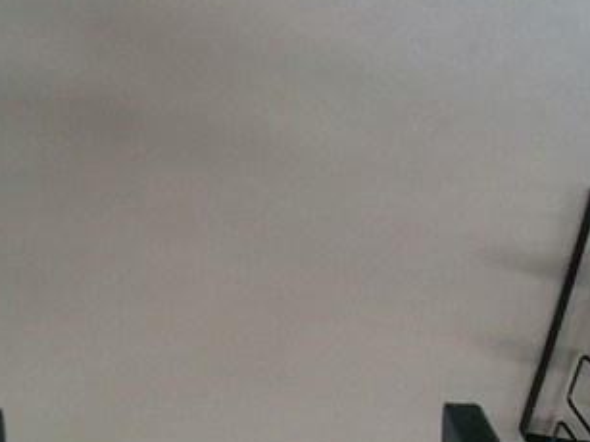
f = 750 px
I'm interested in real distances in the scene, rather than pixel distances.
how far is it the spot at pixel (308, 129) to the spot at pixel (189, 2)
Use a full sentence.

The estimated distance from the spot at pixel (189, 2) to the spot at pixel (308, 129) is 5.0 inches.

Quick one: depth of the spot at pixel (189, 2)? Use a full sentence.

The distance from the camera to the spot at pixel (189, 2) is 20.2 inches.

Which has the larger distance to the camera, the spot at pixel (492, 27) or the spot at pixel (170, 373)? Use a full sentence.

Given the spot at pixel (492, 27) and the spot at pixel (170, 373), the farther one from the lens is the spot at pixel (170, 373).

Check whether the distance from the camera to the spot at pixel (564, 58) is below 9 inches. Yes or no?

no

i need the depth for the spot at pixel (179, 421)
Use a full sentence.

The spot at pixel (179, 421) appears at a camera distance of 25.5 inches.

What is the true 3D distance from the spot at pixel (308, 223) to the spot at pixel (179, 421)? Use a full sentence.

A string stretched from the spot at pixel (308, 223) to the spot at pixel (179, 421) would measure 8.3 inches.

